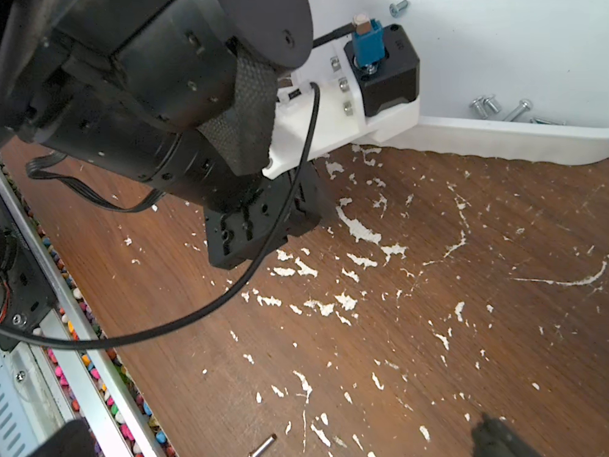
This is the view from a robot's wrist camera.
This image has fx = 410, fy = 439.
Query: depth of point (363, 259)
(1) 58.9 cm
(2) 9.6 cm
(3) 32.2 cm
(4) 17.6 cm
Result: 3
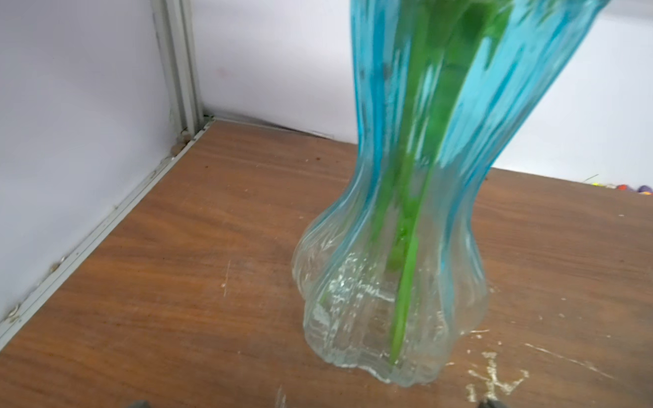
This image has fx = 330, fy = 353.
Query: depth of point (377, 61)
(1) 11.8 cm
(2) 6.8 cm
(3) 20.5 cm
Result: 1
